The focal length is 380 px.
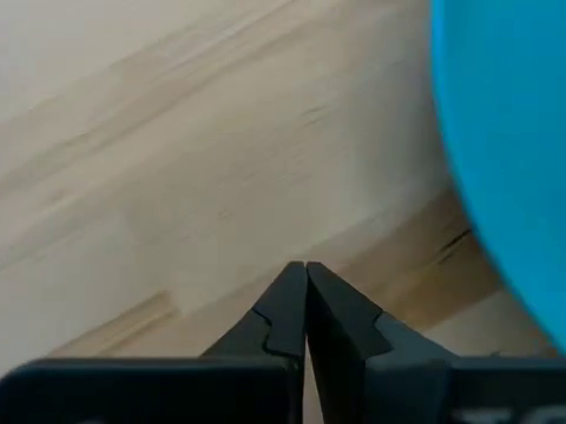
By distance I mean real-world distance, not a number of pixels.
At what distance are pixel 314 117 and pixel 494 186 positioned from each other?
6.3cm

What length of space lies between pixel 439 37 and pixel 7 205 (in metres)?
0.154

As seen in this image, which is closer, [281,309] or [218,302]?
[281,309]

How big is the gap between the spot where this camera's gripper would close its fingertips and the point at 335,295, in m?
0.027

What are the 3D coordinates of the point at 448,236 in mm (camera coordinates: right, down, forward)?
(59, 9, 136)

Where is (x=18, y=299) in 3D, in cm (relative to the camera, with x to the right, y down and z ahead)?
(-9.3, 3.1, 13.1)

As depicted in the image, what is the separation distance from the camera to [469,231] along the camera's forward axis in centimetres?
13.6

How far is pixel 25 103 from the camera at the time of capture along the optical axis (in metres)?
0.131

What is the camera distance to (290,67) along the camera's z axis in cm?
13.4

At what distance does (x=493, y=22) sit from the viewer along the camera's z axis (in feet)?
0.404

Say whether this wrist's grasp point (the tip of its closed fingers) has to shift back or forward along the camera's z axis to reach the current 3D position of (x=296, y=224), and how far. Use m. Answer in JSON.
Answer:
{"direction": "forward", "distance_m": 0.024}

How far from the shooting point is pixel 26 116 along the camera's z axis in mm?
131

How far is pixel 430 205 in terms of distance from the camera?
13.5cm

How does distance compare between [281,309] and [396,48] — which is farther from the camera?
[396,48]

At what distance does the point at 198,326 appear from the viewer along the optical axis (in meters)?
0.133

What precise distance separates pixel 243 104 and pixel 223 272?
0.059 meters

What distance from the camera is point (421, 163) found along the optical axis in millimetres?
135

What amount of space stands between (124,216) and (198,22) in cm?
7.3

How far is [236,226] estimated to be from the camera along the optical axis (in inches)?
5.25

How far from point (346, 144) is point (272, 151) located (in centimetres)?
2.6

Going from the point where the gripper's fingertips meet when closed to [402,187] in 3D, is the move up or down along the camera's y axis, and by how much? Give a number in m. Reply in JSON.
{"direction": "up", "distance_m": 0.029}

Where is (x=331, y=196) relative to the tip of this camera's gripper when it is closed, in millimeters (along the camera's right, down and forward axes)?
(9, -26, 25)

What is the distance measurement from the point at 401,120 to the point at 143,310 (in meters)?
0.113

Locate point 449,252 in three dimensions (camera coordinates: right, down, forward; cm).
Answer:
(5.9, 1.4, 13.6)

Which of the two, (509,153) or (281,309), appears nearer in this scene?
(281,309)
